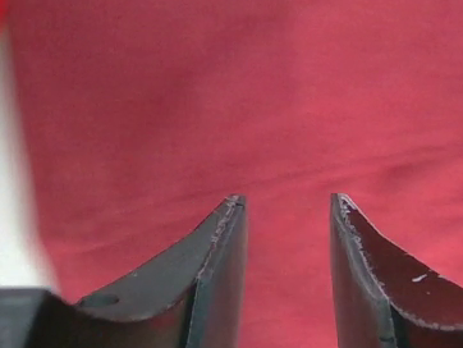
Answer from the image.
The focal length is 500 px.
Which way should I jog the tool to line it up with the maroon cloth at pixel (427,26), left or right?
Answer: Pretty sure it's right.
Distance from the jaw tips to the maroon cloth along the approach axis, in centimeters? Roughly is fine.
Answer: 11 cm in the pointing direction.
